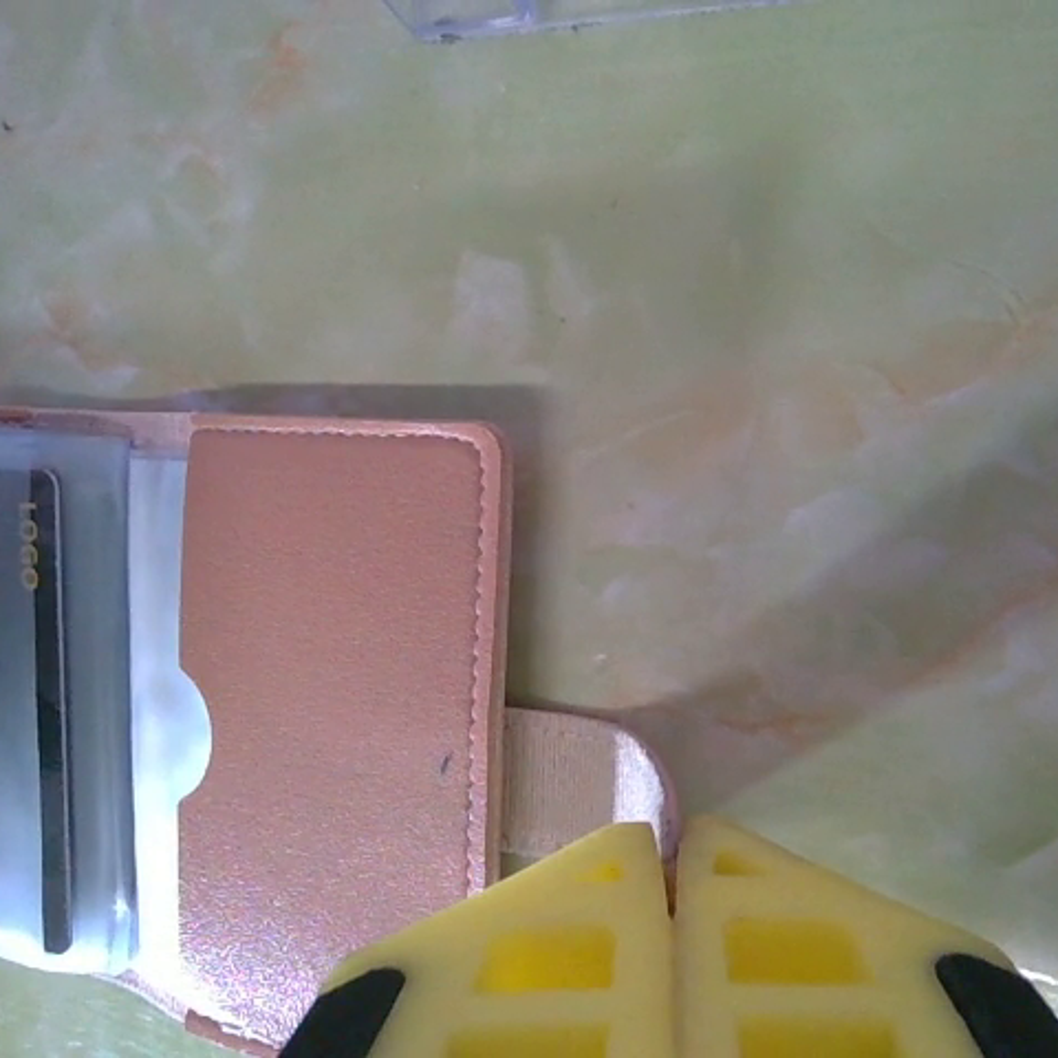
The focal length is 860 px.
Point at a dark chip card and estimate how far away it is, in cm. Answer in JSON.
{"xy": [7, 825], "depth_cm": 15.3}
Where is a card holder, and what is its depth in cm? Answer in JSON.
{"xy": [344, 787], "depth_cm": 12.8}
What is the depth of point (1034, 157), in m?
0.10
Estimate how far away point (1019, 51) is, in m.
0.10
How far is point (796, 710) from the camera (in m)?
0.11
